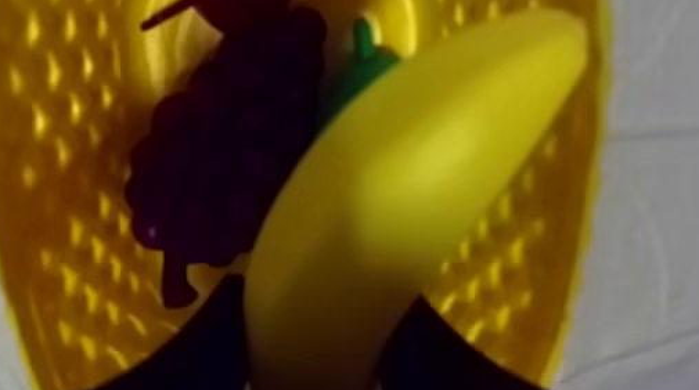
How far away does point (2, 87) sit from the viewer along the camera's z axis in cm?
12.4

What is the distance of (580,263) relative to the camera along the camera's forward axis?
163mm

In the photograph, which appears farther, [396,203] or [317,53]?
[317,53]

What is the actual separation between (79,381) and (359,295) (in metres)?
0.128

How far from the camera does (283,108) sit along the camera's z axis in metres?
0.193

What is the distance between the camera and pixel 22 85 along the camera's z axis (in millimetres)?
134

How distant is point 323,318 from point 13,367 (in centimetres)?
26.0

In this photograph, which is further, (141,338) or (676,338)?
(676,338)

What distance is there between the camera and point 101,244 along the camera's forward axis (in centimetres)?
18.2

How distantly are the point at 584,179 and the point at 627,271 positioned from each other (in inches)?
7.21

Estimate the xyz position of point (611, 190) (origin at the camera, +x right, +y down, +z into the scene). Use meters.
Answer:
(0.147, -0.002, 0.277)

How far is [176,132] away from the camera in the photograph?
0.182m

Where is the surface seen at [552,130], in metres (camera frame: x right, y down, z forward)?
(0.069, -0.021, 0.173)

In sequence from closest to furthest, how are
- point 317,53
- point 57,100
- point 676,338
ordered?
point 57,100 → point 317,53 → point 676,338

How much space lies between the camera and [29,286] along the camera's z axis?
0.139m

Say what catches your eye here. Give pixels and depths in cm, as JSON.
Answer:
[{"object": "pear", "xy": [360, 61], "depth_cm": 21.7}]

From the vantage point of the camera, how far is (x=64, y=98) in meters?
0.158

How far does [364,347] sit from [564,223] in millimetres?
102
